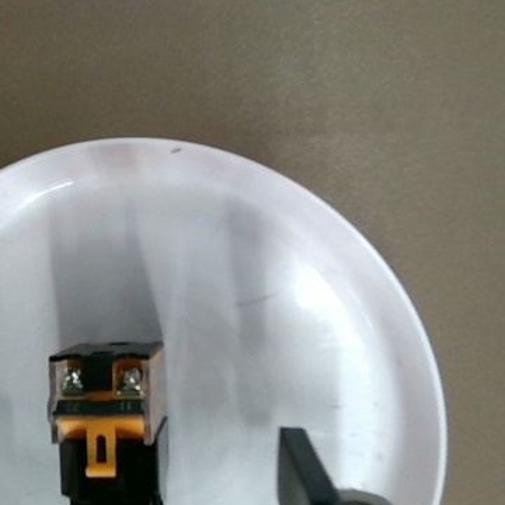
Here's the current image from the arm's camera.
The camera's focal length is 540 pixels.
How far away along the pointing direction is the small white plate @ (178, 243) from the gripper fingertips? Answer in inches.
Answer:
The approach depth from the fingertips to the small white plate @ (178, 243) is about 0.8 inches.
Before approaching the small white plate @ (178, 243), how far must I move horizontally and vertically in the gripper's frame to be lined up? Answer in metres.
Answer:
The alignment correction needed for the small white plate @ (178, 243) in the end effector's frame is 0.013 metres right and 0.059 metres up.
